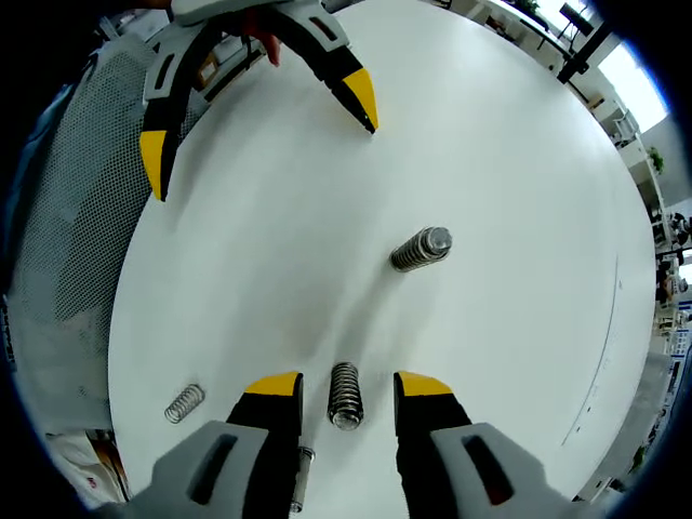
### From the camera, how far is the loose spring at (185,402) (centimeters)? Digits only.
11.6

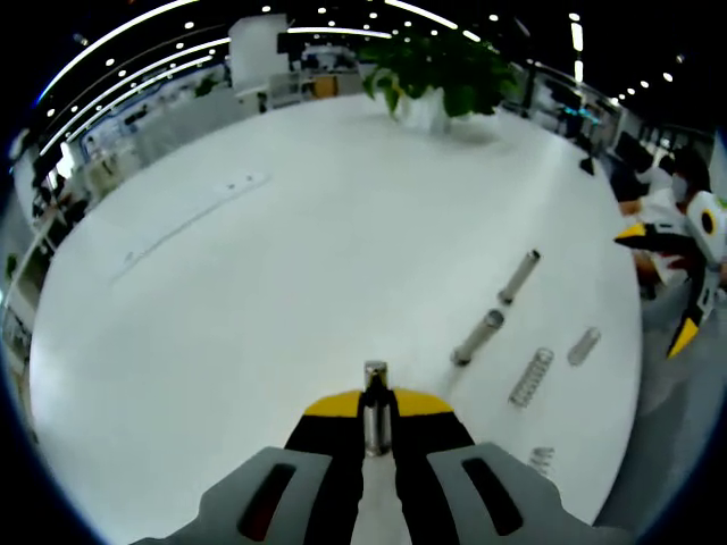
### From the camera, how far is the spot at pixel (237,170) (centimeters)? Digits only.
35.2

